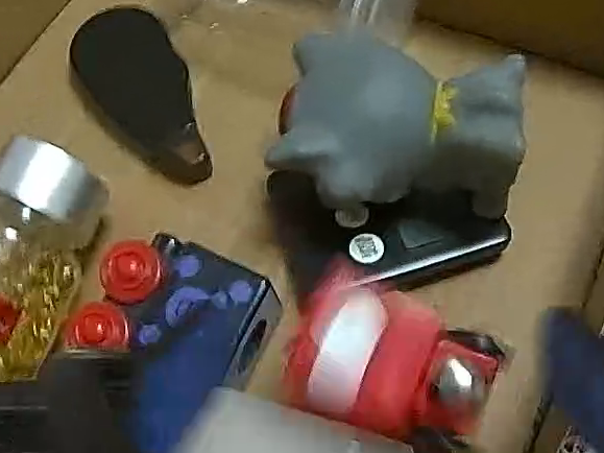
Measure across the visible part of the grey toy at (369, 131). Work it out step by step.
Physical size ≈ 6.8 cm
Endpoints: (283, 119), (522, 154)
Apparent size = √((522 − 283)² + (154 − 119)²) = 242 px
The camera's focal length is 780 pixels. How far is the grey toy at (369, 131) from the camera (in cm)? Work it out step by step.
Distance = focal length × physical size / apparent size = 780 × 6.8 / 242 = 21.9 cm
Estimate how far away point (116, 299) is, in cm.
20.3
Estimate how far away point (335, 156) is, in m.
0.21
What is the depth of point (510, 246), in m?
0.25
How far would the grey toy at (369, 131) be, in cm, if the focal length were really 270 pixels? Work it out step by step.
Distance = focal length × physical size / apparent size = 270 × 6.8 / 242 = 7.6 cm
